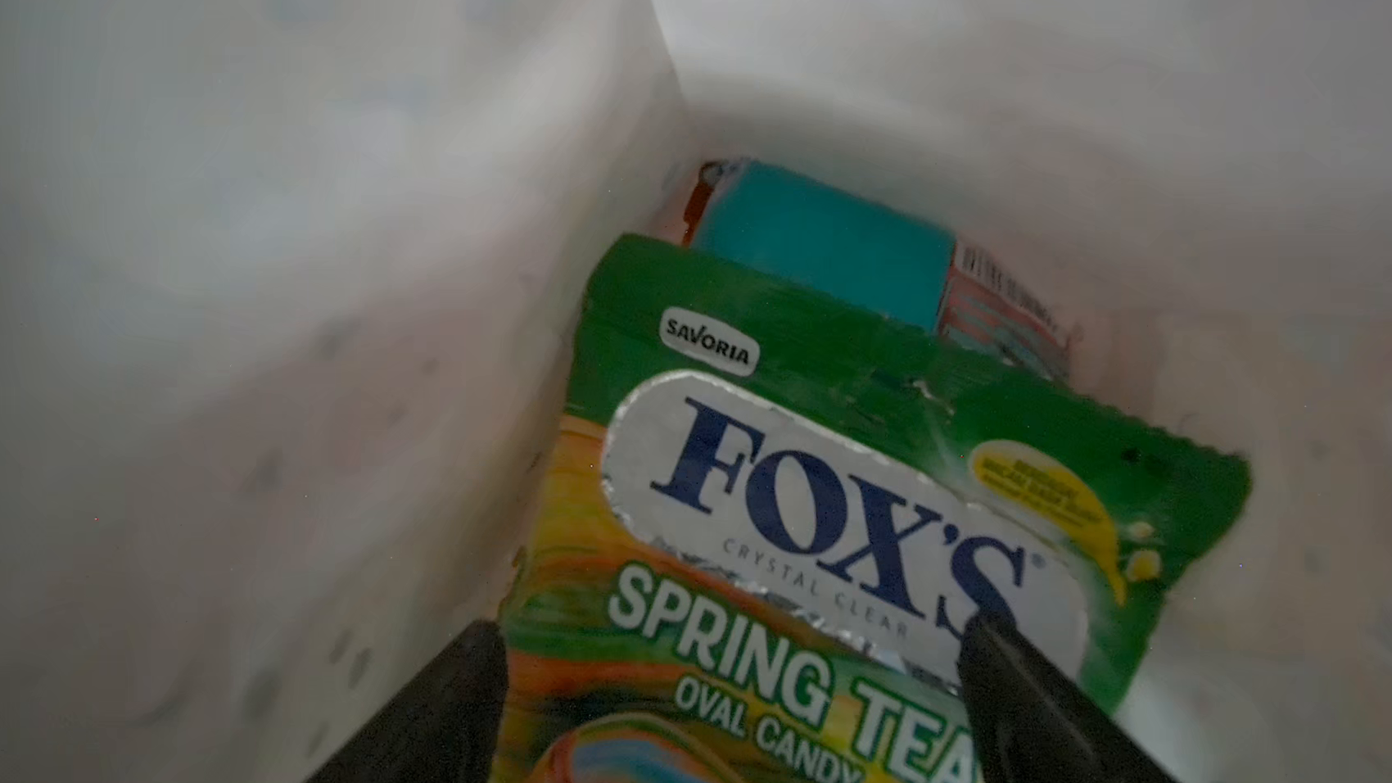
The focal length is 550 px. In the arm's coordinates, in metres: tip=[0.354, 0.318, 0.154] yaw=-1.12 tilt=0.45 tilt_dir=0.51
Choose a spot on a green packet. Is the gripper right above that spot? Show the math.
Green packet: pixel (811, 482)
Where the gripper would land: (727, 600)
Gap right in the image ≈ 0.018 m
Gap up in the image ≈ 0.020 m
Image right, in the arm's axes = (cos(yaw), sin(yaw)) = (cos(-1.12), sin(-1.12)) = (0.436, -0.900)
Image up, in the arm's axes = (-sin(yaw), cos(yaw)) = (0.900, 0.436)
Move = gap right × image right + gap up × image up = 0.018 × (0.436, -0.900) + 0.020 × (0.900, 0.436) = (0.026, -0.007) m
Target = tip + move = (0.354, 0.318) + (0.026, -0.007) = (0.380, 0.311) m
Length of the move = √(0.026² + (-0.007)²) = 0.027 m
Lined up (within 0.02 m)? 0.027 ≥ 0.02, so no
